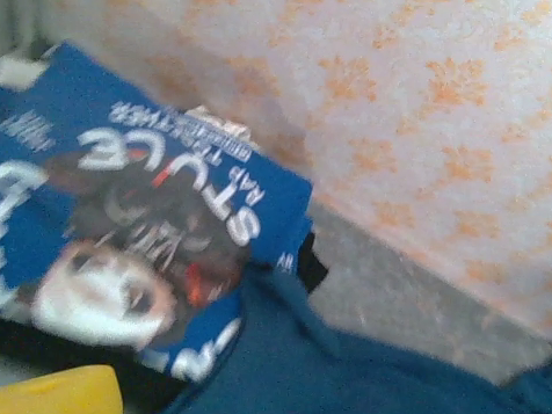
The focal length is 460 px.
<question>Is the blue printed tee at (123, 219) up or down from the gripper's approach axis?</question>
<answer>Go down.</answer>
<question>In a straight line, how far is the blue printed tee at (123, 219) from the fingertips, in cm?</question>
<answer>That's about 28.7cm.</answer>
